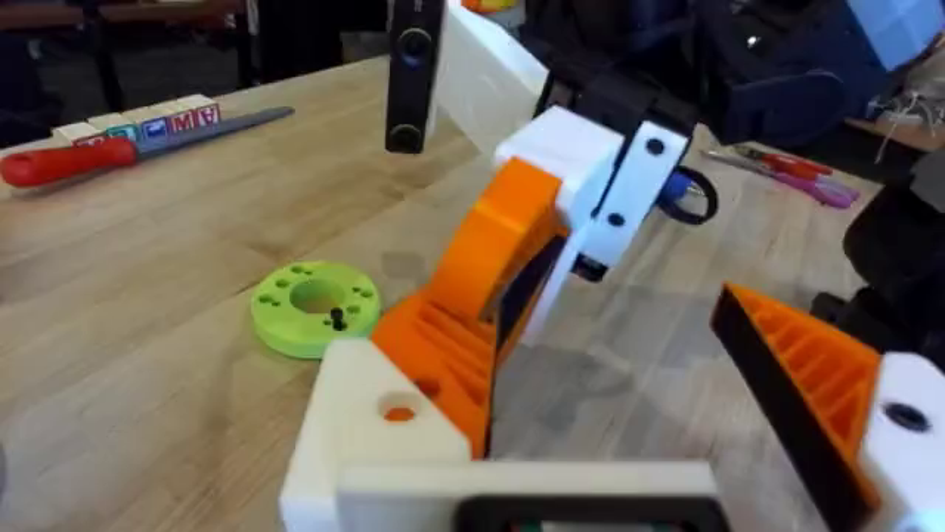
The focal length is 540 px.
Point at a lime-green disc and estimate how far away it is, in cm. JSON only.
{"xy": [316, 300], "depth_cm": 40.2}
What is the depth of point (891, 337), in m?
0.363
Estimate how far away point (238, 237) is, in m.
0.458
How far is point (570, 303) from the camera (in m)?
0.453
